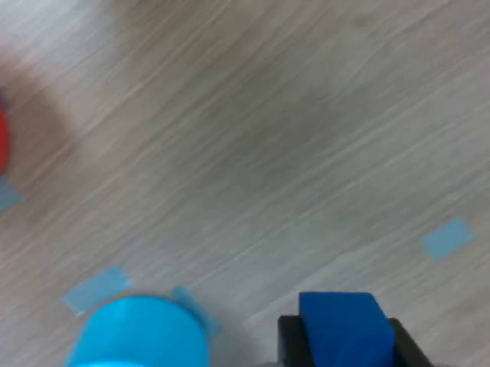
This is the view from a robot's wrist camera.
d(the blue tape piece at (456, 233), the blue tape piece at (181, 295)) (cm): 17.6
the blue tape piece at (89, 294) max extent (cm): 4.3
